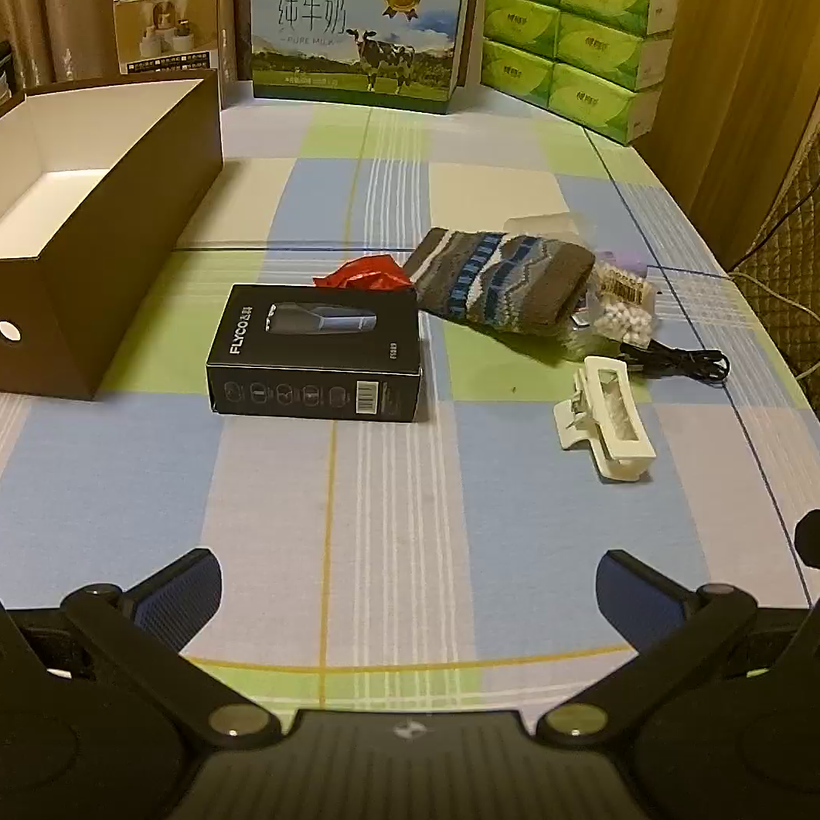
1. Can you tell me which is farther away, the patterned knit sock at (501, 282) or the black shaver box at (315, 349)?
The patterned knit sock.
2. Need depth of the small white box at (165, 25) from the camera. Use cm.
54.2 cm.
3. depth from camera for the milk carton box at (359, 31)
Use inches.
24.0 in.
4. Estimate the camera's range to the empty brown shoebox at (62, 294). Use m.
0.290 m.
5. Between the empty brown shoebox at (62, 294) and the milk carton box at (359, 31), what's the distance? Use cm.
54.0 cm.
